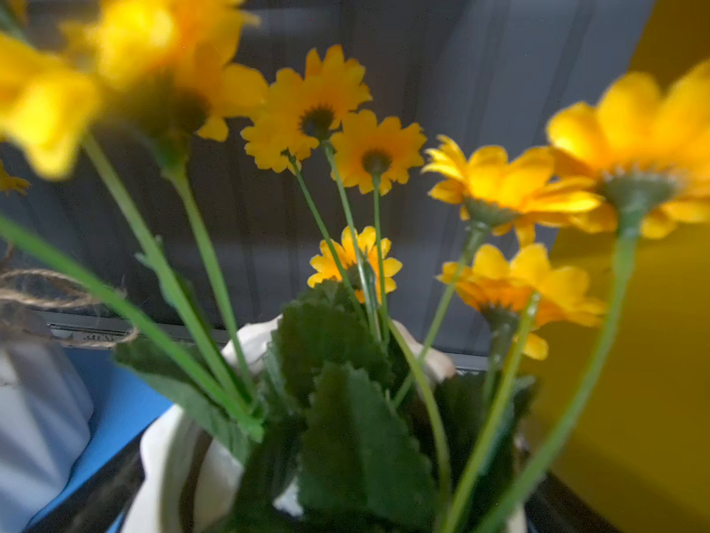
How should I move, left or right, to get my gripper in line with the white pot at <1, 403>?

left

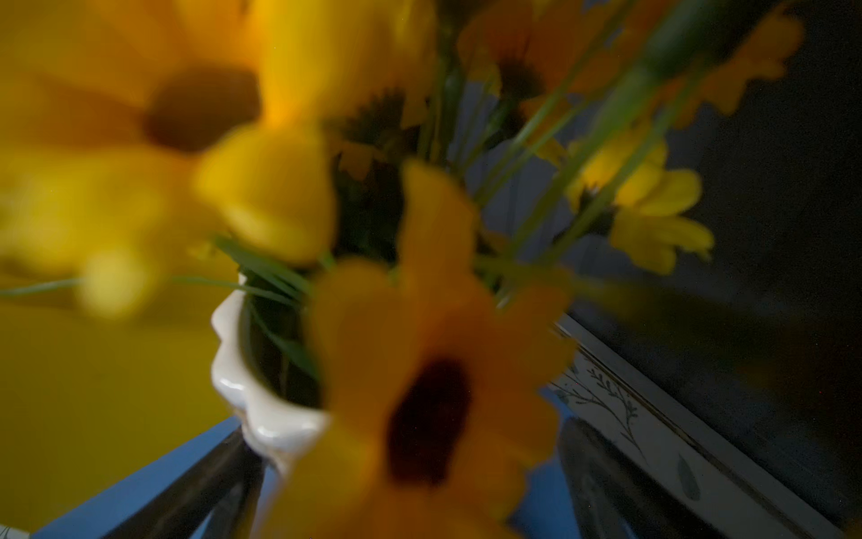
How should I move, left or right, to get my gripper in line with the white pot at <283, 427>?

left

